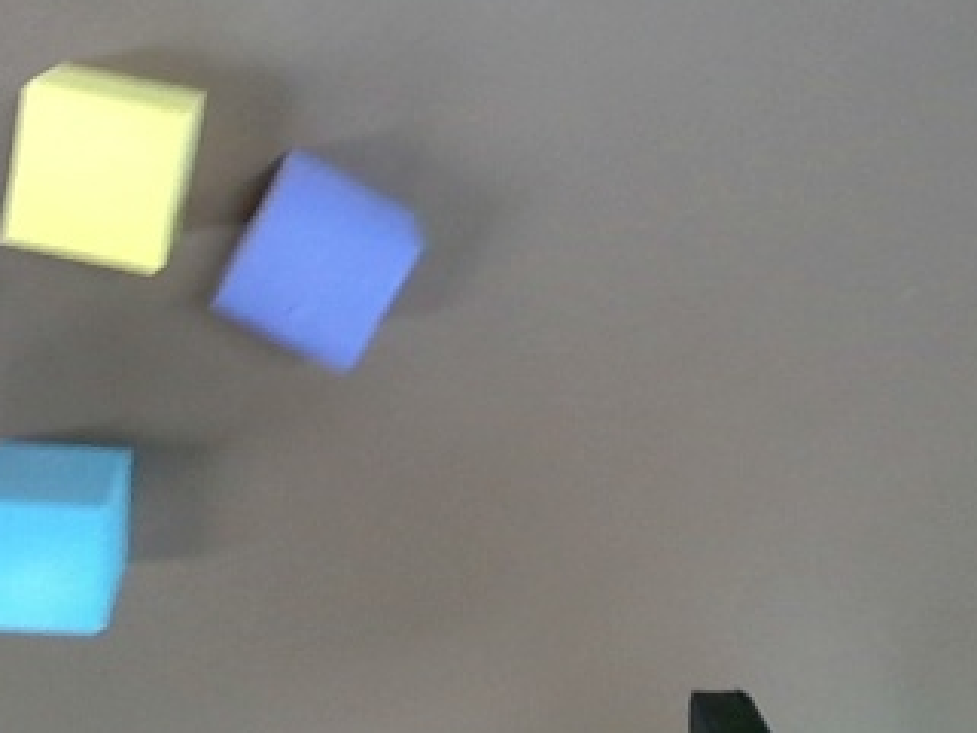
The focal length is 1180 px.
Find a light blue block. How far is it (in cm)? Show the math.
Pixel: (44, 509)
Endpoints: (36, 630), (43, 444)
Span in pixels = √((43 - 36)² + (630 - 444)²) = 186 px
Physical span ≈ 7.9 cm
Depth = focal length · physical span / span in pixels = 1180 · 7.9 / 186 = 50.1 cm
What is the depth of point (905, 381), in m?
0.559
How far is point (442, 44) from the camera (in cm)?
49.7
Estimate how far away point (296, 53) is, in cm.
49.3
